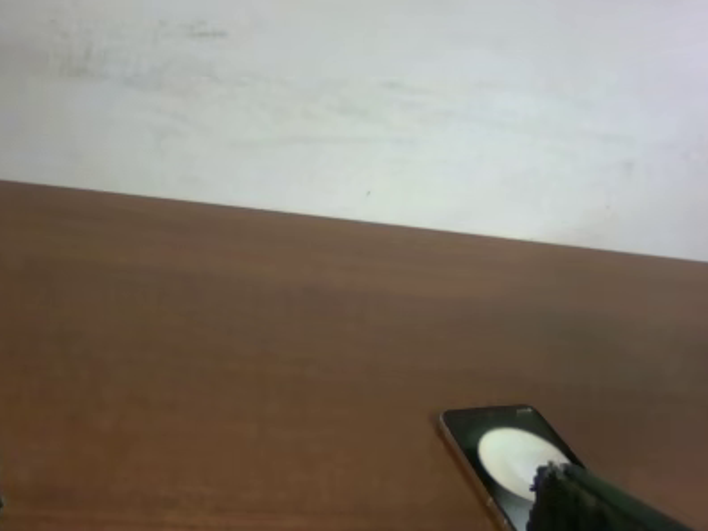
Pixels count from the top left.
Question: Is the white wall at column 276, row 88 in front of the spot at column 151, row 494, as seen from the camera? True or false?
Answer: False

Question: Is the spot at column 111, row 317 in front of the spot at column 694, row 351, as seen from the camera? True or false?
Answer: True

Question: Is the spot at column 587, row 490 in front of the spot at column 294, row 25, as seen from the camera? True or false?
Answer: True

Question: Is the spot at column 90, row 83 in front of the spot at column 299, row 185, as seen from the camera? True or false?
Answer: True

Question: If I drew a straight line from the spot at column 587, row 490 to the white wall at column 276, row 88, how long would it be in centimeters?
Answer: 53.2 centimeters

